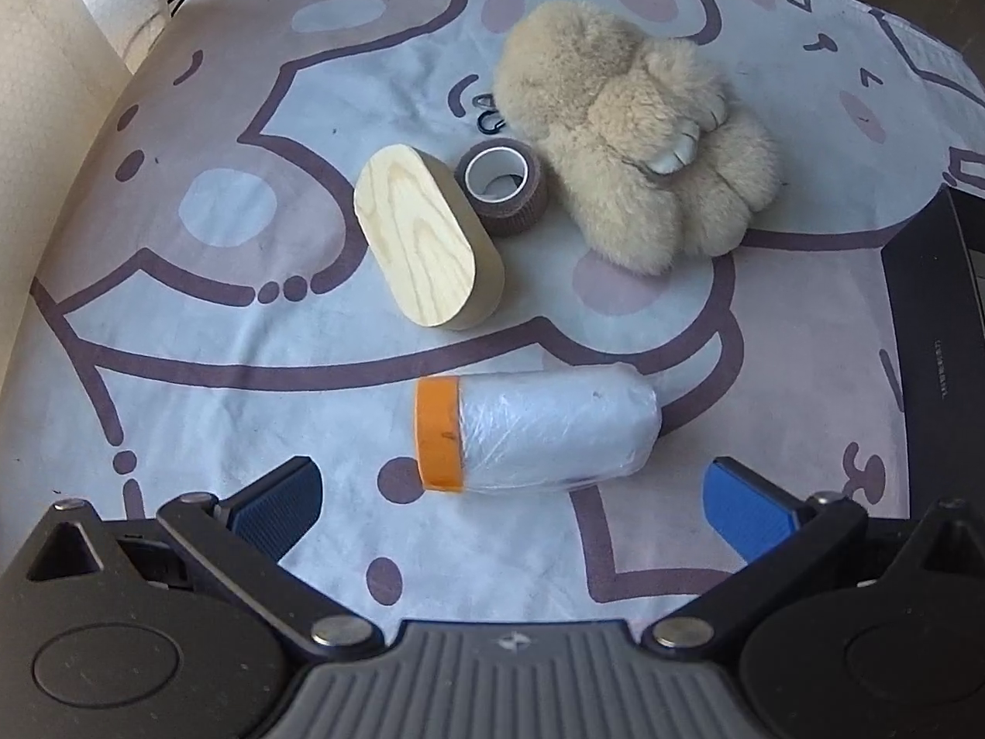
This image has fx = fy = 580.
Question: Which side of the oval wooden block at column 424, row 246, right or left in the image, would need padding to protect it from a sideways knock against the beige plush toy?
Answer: right

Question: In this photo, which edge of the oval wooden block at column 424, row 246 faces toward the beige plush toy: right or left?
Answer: right

